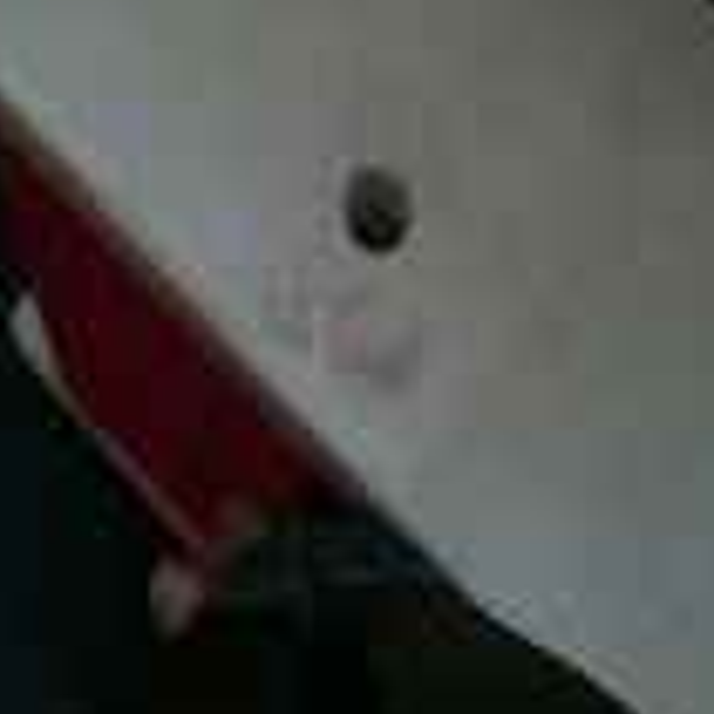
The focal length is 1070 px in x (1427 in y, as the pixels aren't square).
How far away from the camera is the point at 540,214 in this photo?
14.3 centimetres

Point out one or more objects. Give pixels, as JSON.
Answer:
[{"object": "drawer", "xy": [98, 323]}]

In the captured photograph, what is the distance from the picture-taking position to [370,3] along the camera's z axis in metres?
0.149

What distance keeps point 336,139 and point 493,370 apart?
0.101ft

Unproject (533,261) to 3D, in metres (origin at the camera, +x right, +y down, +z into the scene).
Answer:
(0.023, -0.009, 0.141)

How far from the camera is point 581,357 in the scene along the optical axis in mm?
138

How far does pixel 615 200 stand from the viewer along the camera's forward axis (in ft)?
0.476

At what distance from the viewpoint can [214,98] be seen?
0.468 feet

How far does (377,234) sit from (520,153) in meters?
0.020

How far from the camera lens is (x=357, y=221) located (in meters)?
0.146

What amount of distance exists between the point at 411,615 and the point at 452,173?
5.2cm

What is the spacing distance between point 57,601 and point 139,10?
0.121m

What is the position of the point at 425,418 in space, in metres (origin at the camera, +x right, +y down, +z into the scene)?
(0.008, 0.006, 0.134)

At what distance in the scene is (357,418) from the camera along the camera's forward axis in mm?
133

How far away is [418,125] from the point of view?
0.475 feet
